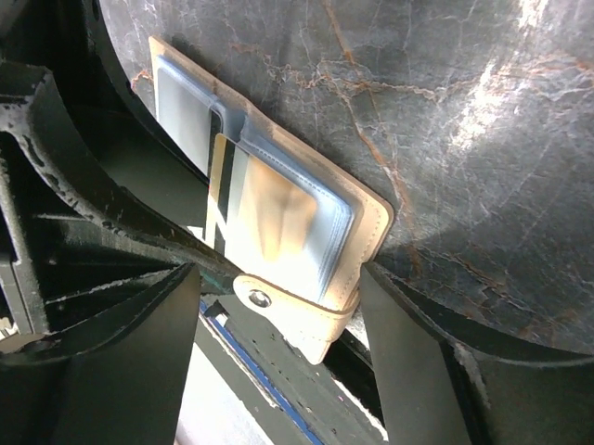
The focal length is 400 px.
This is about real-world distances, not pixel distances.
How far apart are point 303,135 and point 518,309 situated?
9.3 cm

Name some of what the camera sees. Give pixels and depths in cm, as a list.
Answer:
- open tan card holder (372, 228): 13.9 cm

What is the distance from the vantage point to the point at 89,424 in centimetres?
6.4

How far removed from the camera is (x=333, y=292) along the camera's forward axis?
0.511 feet

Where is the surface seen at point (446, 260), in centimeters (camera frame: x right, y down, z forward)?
(4.7, 1.2, 12.6)

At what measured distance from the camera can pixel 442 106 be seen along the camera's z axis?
0.110 meters

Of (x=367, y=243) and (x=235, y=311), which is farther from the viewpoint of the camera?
(x=235, y=311)

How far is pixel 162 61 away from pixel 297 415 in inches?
8.36

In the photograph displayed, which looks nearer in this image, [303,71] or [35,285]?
[35,285]

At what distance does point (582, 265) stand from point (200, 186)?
14.5 cm

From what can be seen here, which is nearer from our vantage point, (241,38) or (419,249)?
(419,249)

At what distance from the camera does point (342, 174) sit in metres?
0.142

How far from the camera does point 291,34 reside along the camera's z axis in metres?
0.142

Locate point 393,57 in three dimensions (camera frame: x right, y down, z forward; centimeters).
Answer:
(2.8, -4.7, 11.6)

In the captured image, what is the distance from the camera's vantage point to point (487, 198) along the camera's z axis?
0.361 ft

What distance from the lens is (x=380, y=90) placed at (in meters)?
0.123

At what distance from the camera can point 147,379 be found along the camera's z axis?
89mm

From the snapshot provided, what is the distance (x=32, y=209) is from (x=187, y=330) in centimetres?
5.5
